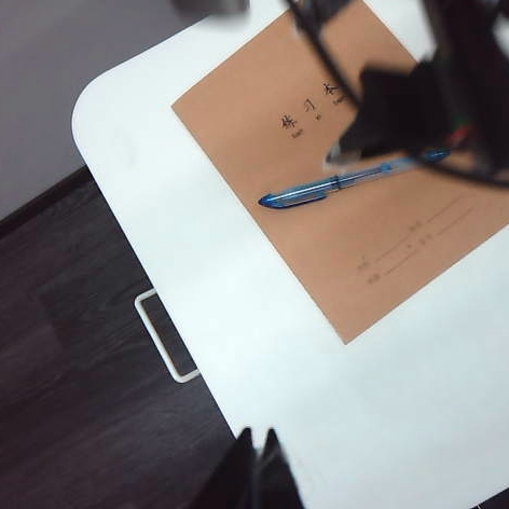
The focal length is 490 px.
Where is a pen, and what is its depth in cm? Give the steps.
Position in the image: (311, 191)
Opposite edges: (262, 205), (448, 154)
Span in the image = sqrt((448 - 262)^2 + (205 - 154)^2) = 193 px
Actual span: about 15.0 cm
Distance from the camera = focal length * actual span / span in the image = 490 * 15.0 / 193 = 38.1 cm
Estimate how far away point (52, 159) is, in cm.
109.8
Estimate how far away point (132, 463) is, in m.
1.13
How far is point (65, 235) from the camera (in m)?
1.24
